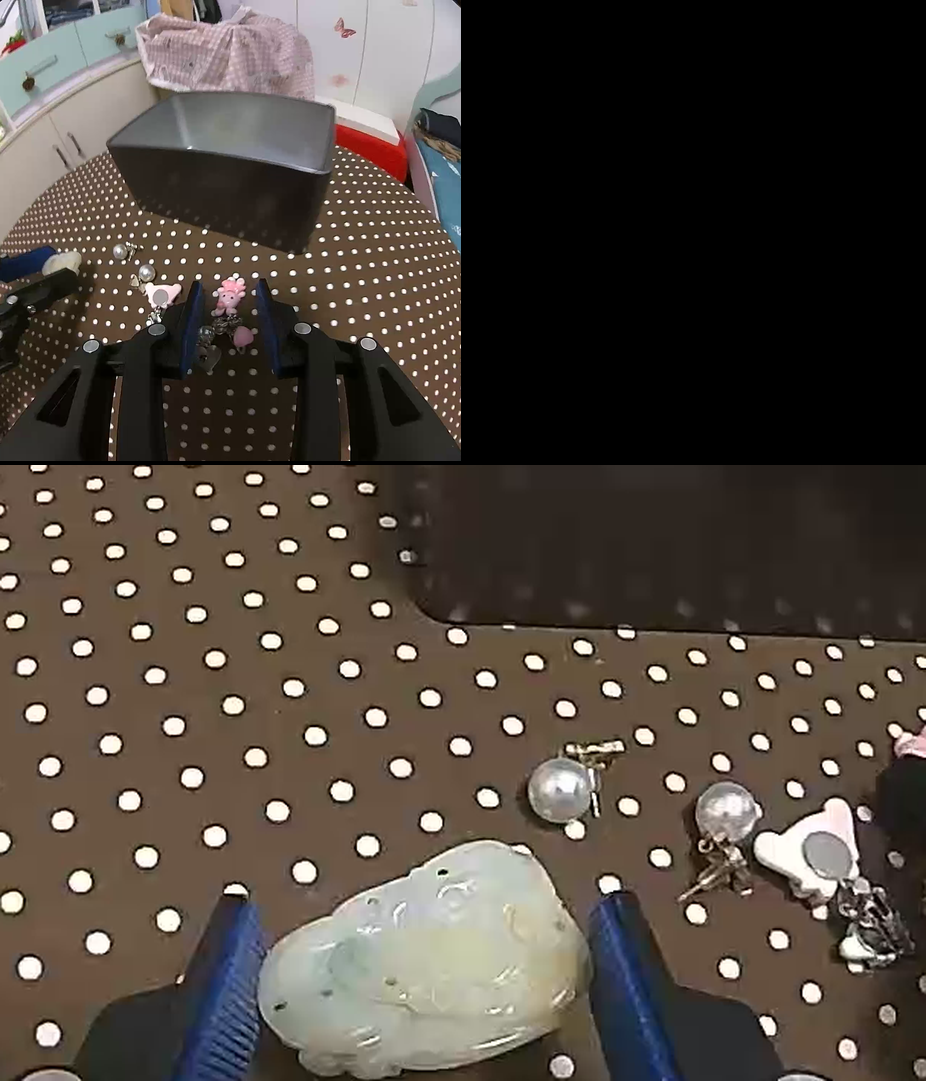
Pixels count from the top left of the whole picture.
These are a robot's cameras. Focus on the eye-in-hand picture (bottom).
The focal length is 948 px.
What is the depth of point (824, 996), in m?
0.150
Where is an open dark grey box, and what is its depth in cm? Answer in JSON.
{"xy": [738, 485], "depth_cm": 16.8}
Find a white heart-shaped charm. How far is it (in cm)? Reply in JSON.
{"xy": [809, 854], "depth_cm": 16.0}
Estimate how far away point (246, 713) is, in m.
0.170
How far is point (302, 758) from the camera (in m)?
0.166
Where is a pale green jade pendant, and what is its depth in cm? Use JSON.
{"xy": [432, 980], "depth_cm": 11.7}
